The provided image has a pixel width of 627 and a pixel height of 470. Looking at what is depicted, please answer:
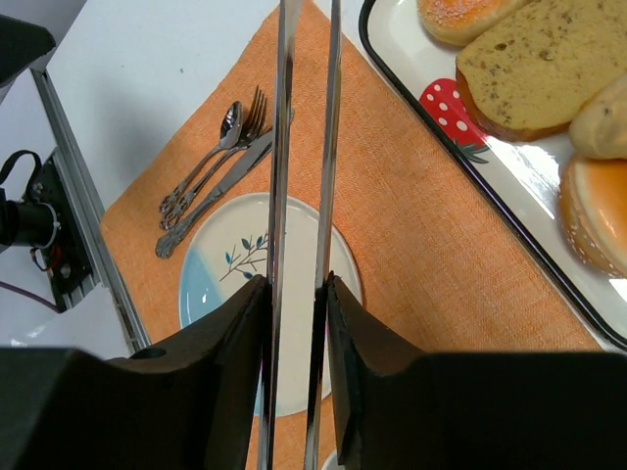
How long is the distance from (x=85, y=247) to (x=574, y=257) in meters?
0.563

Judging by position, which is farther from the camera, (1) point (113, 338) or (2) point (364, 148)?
(1) point (113, 338)

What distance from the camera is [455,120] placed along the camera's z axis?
0.976 ft

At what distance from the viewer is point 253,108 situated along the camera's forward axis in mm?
380

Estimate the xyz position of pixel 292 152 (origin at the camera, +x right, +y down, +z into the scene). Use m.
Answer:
(-0.020, -0.084, 0.365)

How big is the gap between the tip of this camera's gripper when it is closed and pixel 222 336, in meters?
0.065

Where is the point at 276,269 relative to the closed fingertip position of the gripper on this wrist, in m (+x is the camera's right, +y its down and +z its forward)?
(-0.007, -0.006, -0.013)

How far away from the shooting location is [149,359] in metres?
0.068

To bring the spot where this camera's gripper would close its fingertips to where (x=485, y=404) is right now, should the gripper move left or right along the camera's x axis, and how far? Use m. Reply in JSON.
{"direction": "right", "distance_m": 0.021}

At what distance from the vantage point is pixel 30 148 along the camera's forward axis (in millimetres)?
615

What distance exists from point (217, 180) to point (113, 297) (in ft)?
0.738

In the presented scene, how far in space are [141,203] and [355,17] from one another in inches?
12.39

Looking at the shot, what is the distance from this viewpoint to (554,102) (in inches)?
9.76

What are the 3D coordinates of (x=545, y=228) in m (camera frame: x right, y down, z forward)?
(0.161, -0.008, 0.264)

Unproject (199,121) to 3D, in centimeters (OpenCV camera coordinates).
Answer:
(-12.5, -13.0, 41.9)

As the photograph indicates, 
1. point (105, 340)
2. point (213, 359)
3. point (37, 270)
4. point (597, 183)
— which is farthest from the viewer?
point (37, 270)

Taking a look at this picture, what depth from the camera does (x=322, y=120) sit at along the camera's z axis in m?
0.347

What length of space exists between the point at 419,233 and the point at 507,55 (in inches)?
5.45

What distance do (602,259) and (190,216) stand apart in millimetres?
366

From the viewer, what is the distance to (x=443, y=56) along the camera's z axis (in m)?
0.306

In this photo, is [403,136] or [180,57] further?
[180,57]

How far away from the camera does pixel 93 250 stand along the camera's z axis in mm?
520

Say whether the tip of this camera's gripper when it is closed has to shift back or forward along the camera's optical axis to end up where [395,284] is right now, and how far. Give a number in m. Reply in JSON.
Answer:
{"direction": "forward", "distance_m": 0.161}

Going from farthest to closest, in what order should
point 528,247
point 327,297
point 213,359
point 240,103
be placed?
1. point 240,103
2. point 528,247
3. point 327,297
4. point 213,359

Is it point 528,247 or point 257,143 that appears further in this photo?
point 257,143

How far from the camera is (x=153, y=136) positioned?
1.551ft

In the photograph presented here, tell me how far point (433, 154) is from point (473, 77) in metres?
0.059
